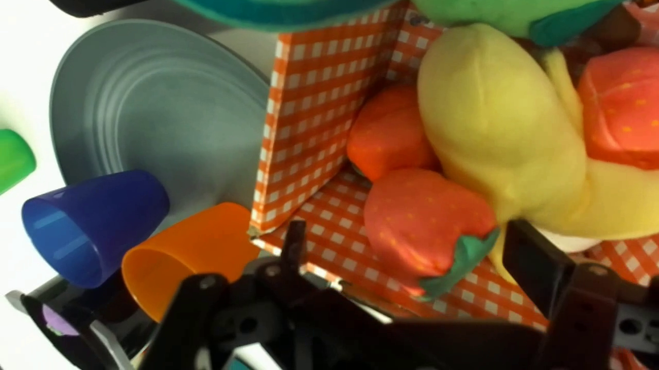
### Is the yellow plush fruit at pixel [494, 113] or the orange-red fruit at pixel [388, 133] the nearer one? Use a full sentence.
For the yellow plush fruit at pixel [494, 113] versus the orange-red fruit at pixel [388, 133], closer to the camera is the yellow plush fruit.

### From this photo, how wide is the strawberry at pixel [424, 226]? Roughly is fine. Use a full sentence.
The true width of the strawberry at pixel [424, 226] is 52 mm.

### How far is the strawberry at pixel [424, 226] from me, looking through this camera? Roughly is fine. Use a full sentence.
Along the camera's viewing axis, the strawberry at pixel [424, 226] is 140 mm out.

### From the strawberry at pixel [424, 226], how far is the orange-red fruit at pixel [388, 133]? Roughly is fine. Use a full sentence.
The direct distance between the strawberry at pixel [424, 226] and the orange-red fruit at pixel [388, 133] works out to 50 mm.

